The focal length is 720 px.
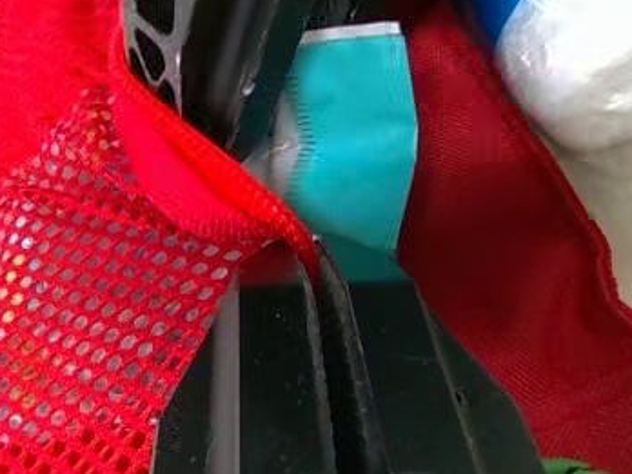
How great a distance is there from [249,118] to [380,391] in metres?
0.052

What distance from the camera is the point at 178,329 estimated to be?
12.9cm

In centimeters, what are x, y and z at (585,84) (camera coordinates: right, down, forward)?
(4.3, -2.5, 11.8)

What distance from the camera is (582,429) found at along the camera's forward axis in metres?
0.108

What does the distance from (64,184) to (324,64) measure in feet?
0.269

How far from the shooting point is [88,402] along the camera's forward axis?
13.2 centimetres

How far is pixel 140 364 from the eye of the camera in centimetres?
12.9

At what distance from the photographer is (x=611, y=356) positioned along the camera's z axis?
111 millimetres

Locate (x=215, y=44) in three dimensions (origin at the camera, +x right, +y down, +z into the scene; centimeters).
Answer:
(-1.4, -2.7, 9.7)

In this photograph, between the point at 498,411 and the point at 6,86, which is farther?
the point at 6,86

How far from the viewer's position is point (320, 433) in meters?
0.061

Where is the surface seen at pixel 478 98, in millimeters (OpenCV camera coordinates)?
(30, -26, 136)

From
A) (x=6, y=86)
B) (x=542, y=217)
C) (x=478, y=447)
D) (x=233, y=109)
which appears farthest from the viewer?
(x=6, y=86)

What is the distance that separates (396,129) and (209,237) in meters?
0.034

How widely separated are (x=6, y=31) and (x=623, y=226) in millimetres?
193

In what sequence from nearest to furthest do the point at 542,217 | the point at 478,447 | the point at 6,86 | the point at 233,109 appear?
the point at 478,447, the point at 233,109, the point at 542,217, the point at 6,86

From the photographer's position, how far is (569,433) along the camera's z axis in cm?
10.9

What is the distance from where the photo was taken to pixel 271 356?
67mm

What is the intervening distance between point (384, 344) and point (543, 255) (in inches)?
2.46

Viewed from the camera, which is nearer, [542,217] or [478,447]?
[478,447]

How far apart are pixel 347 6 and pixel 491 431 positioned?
2.91 inches

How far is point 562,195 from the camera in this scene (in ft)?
0.413

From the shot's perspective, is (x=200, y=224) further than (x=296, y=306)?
Yes
